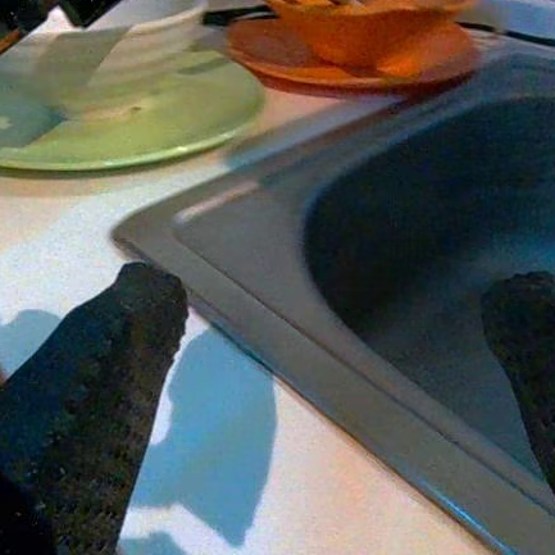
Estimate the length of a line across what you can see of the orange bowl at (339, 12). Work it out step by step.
Physical size ≈ 12.7 cm
Edges: (270, 4), (438, 25)
Size in the image = √((438 - 270)² + (25 - 4)²) = 169 px
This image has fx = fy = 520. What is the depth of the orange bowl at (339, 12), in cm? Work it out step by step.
Depth = focal length · physical size / size in the image = 520 · 12.7 / 169 = 39.1 cm
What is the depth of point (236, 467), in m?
0.15
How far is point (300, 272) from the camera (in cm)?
22.2
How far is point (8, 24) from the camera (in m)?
0.22
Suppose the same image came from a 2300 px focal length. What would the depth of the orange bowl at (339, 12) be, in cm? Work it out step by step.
Depth = focal length · physical size / size in the image = 2300 · 12.7 / 169 = 172.8 cm
